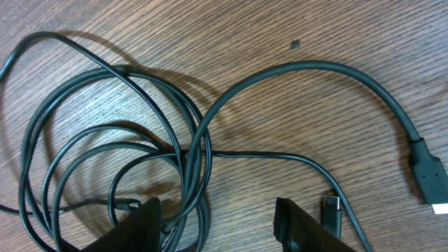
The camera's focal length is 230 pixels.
**Question:** Compute the lateral displacement of the plug @ <427, 166> from the center of the fingertips.
(A) 10.1 cm to the left (B) 10.1 cm to the right
**Answer:** (B)

**Question:** How much more forward travel do the fingers need to be level with the plug @ <427, 166> (cm)?
**Answer:** 2.1 cm

**Question:** wrist cam: the plug @ <427, 166> above or below the jaws' center line, how far
(Unit: cm)
**Answer:** 0.6 cm up

